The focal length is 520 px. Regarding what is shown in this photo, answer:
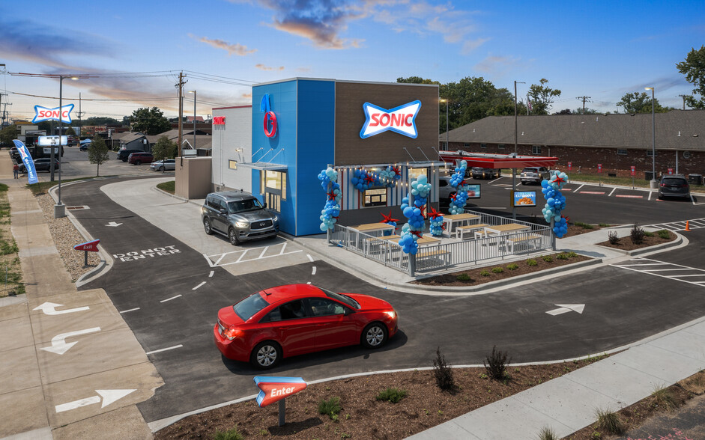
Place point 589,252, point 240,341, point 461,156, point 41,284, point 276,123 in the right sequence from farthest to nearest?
point 461,156, point 276,123, point 589,252, point 41,284, point 240,341

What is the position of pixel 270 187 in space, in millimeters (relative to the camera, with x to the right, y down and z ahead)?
(-4401, -1740, 27594)

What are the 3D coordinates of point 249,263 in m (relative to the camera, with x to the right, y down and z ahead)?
(-4.12, 1.76, 20.73)

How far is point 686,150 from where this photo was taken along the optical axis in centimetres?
5134

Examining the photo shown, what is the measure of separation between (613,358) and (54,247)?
22.8 m

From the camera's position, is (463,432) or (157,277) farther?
(157,277)

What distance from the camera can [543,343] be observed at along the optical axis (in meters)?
12.7

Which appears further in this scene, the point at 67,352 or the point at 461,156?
the point at 461,156

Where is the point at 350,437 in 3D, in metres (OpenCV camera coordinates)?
(-0.04, 3.53, 8.38)

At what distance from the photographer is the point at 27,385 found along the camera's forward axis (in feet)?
35.2

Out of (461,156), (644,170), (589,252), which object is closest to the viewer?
(589,252)

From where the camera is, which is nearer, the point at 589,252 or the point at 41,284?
the point at 41,284

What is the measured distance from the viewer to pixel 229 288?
17594 mm

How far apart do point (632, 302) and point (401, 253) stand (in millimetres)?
7706

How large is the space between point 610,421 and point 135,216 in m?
28.7

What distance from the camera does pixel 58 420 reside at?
925cm

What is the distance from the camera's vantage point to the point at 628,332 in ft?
44.3

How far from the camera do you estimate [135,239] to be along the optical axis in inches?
988

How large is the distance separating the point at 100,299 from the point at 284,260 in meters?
7.14

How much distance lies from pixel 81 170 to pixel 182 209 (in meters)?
41.2

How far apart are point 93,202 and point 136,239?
559 inches

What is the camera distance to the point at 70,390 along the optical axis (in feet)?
34.4

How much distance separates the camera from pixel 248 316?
37.4 feet
